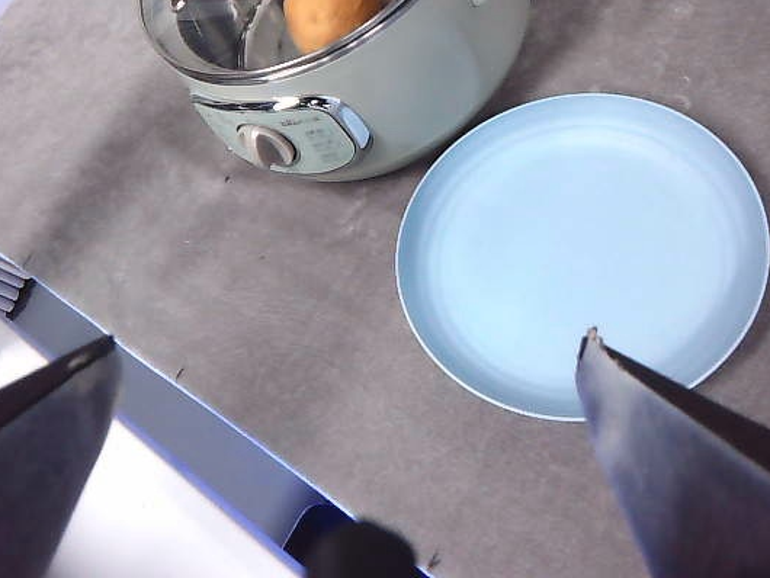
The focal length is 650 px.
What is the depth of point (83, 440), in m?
0.113
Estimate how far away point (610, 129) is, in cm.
40.3
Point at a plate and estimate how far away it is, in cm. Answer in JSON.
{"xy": [583, 250], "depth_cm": 38.4}
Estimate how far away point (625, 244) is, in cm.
37.6
